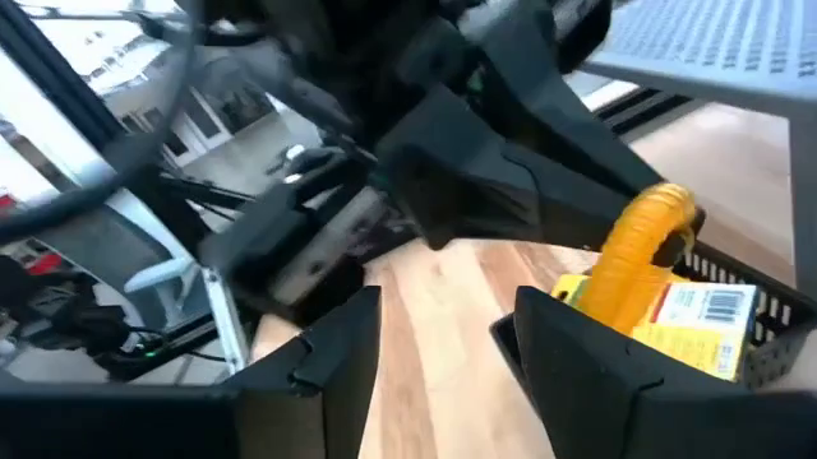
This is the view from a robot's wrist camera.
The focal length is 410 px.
Would the gripper fingertips be able to reach the yellow card packet @ [689, 320] by moving at most 40 cm in a straight line? yes
Which way — right or left — should the gripper move to line up with the black bin @ [766, 347]? right
Does moving the gripper forward 20 cm result in the fingertips stopping short of the black bin @ [766, 347]? no
